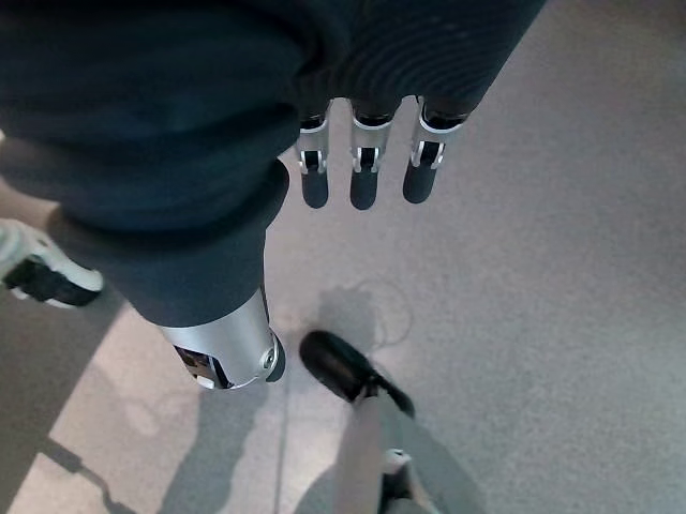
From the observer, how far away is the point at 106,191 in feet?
0.215

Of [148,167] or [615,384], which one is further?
[615,384]

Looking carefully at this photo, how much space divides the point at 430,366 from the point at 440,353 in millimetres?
24

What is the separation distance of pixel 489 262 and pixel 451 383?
19.8 cm

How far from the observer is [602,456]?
0.455m

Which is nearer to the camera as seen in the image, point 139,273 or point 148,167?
point 148,167

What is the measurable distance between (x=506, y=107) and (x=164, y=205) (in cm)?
70.9

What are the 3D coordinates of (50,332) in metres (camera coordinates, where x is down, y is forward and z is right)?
(0.098, 0.562, -0.454)

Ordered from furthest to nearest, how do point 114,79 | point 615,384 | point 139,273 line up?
1. point 615,384
2. point 139,273
3. point 114,79

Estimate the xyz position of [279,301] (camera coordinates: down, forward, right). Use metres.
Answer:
(0.046, 0.552, -0.076)

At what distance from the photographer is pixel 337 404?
506 mm

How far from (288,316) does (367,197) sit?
0.377 m

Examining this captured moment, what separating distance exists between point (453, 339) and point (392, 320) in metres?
0.094

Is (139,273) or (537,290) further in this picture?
(537,290)

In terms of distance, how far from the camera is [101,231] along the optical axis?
79mm

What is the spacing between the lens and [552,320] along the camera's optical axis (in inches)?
20.00

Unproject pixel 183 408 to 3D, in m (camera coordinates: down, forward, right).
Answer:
(0.206, 0.518, -0.216)

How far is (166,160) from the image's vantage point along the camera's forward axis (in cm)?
6.4

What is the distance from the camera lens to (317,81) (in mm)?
86

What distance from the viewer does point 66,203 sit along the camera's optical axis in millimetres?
71

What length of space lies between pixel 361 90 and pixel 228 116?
4.0cm

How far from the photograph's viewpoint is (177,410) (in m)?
0.518

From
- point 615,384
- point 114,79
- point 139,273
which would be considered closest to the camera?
point 114,79
